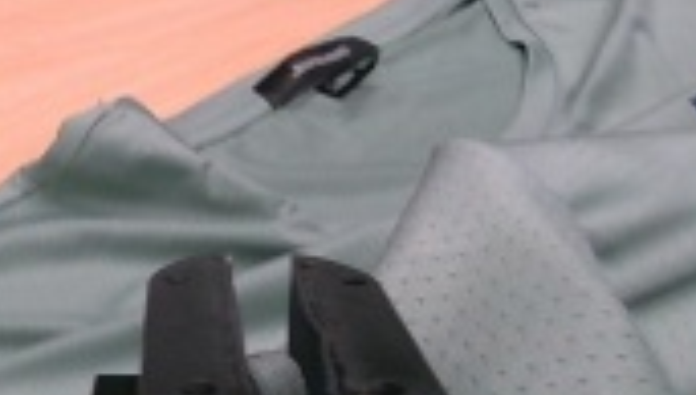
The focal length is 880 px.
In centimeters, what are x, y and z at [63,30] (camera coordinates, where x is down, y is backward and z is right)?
(-6.7, -34.7, -11.4)

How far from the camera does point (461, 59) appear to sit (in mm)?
369

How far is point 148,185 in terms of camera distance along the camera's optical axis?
10.70 inches

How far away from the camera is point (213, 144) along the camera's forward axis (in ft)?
1.02

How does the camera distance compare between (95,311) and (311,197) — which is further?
(311,197)

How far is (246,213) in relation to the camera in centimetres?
27.9

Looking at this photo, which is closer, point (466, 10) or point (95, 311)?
point (95, 311)

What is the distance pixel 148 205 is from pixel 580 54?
19.5cm

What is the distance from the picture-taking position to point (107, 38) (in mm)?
348

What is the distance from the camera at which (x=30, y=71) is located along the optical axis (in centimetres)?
32.5

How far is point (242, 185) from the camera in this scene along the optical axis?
279mm

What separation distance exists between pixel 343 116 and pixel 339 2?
7.8 centimetres

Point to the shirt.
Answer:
(543, 307)

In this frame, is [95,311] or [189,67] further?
[189,67]

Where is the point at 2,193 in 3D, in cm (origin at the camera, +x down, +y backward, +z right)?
(-0.2, -27.4, -11.2)

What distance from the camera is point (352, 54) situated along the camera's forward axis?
350 millimetres

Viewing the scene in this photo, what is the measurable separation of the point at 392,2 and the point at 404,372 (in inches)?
12.63

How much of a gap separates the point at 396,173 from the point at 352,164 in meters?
0.01
